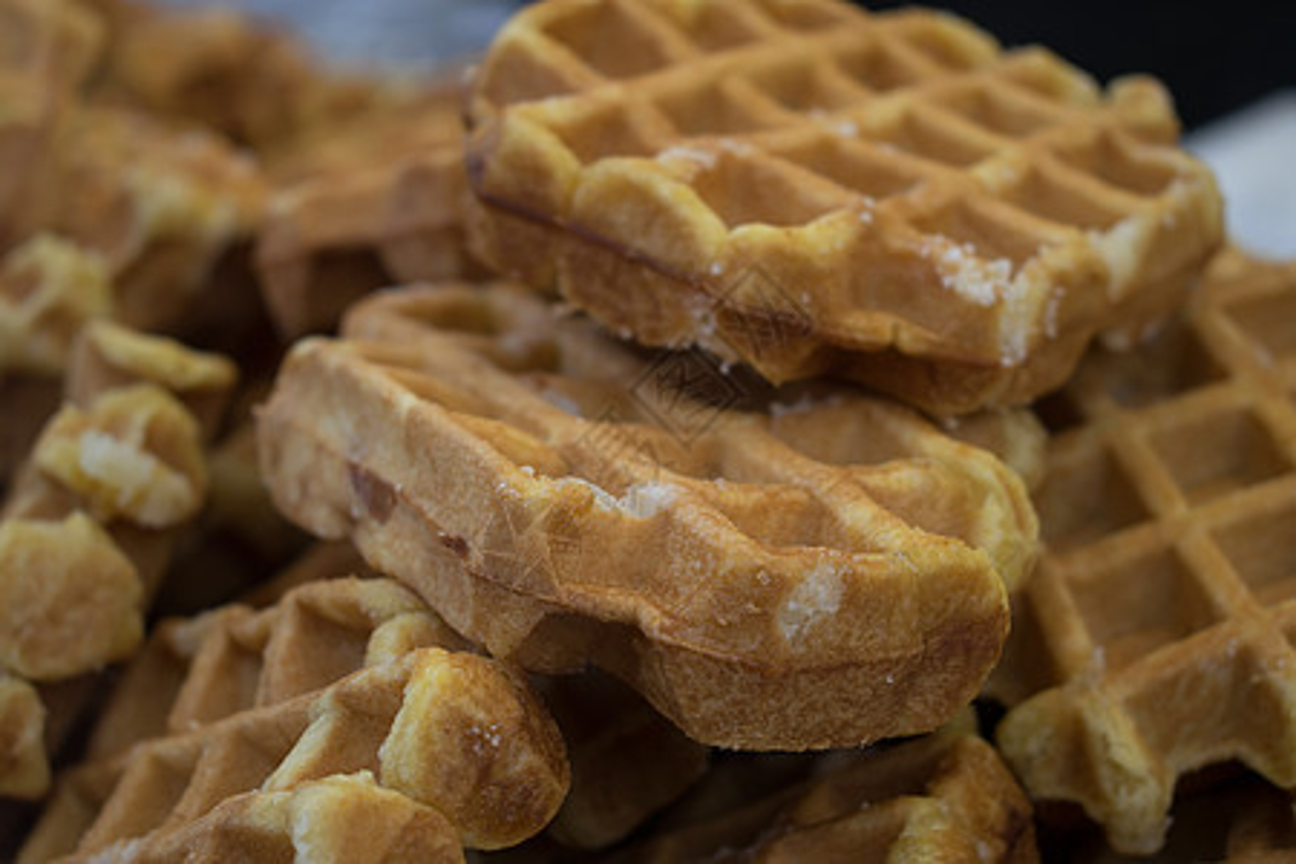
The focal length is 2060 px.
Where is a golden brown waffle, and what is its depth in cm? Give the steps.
Location: (652, 516)
Opposite edges: (277, 396), (1003, 632)
Size in pixels = √((1003 − 277)² + (632 − 396)²) = 763 px
Physical size ≈ 10.0 cm
Depth = focal length × physical size / size in pixels = 2060 × 10.0 / 763 = 27.0 cm
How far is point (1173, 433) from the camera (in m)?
0.330
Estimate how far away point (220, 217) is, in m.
0.387
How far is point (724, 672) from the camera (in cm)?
25.6
